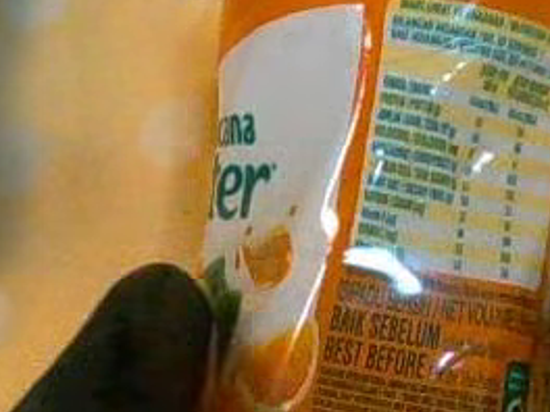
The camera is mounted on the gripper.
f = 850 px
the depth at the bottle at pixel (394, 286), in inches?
3.6

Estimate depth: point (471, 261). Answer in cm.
9.2

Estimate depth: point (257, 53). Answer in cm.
10.3

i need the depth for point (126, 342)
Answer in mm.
88

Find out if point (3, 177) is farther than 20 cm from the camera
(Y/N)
N.

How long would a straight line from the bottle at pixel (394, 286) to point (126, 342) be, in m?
0.029

